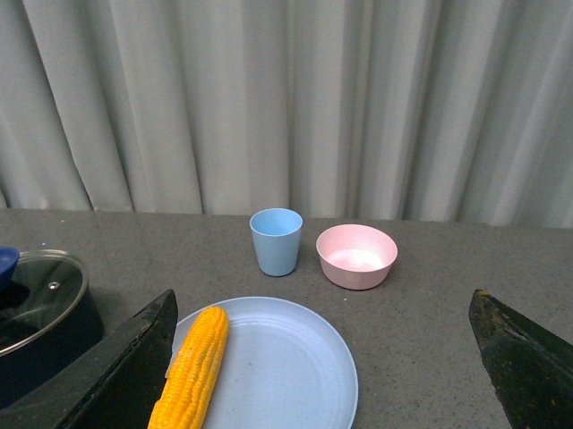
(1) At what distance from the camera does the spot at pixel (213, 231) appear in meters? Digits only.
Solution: 0.657
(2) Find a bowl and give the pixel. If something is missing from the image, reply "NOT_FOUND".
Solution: (356, 255)
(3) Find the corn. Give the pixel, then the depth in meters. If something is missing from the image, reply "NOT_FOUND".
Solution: (192, 366), 0.345 m
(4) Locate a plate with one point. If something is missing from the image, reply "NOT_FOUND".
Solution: (277, 366)
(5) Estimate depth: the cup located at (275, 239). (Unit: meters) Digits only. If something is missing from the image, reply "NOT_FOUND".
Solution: 0.494
